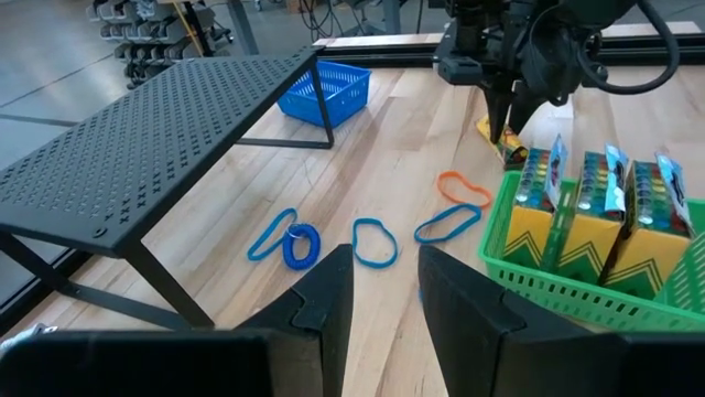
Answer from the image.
1. The surface at <328, 56>: more than 0.39 metres from the lens or not? (Y/N)
Y.
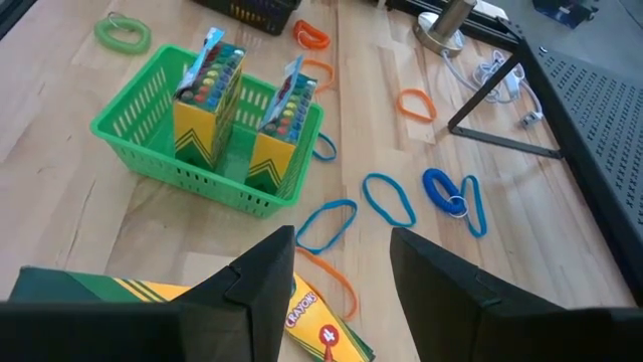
2. The surface at <262, 47>: more than 0.2 metres from the lens or not? (Y/N)
Y.
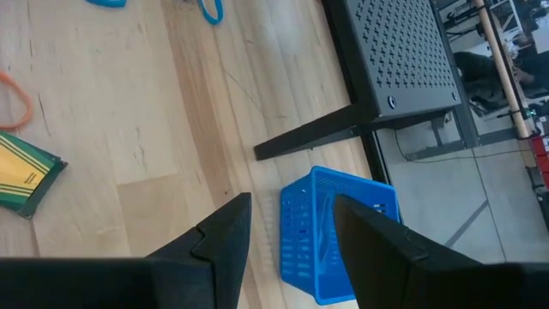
3. The surface at <510, 15>: more than 4 metres from the lens or not? (Y/N)
N.
